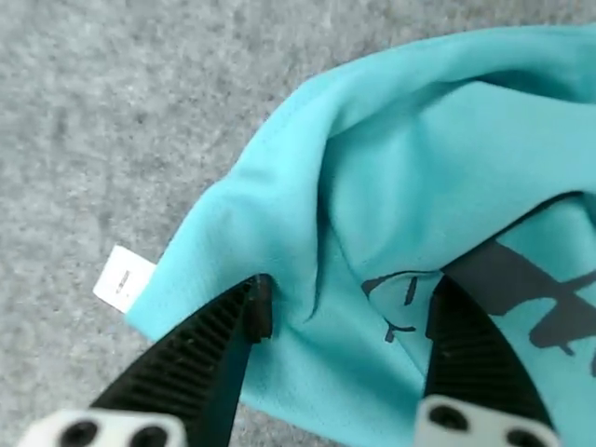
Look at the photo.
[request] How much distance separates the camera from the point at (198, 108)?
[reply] Roughly 11.9 cm.
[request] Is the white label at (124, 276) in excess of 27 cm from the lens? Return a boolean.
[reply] false
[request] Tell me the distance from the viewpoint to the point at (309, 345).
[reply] The point at (309, 345) sits about 12.9 cm away.
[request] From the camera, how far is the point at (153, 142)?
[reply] Depth: 12.1 cm.
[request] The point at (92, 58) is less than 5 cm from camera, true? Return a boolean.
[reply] false
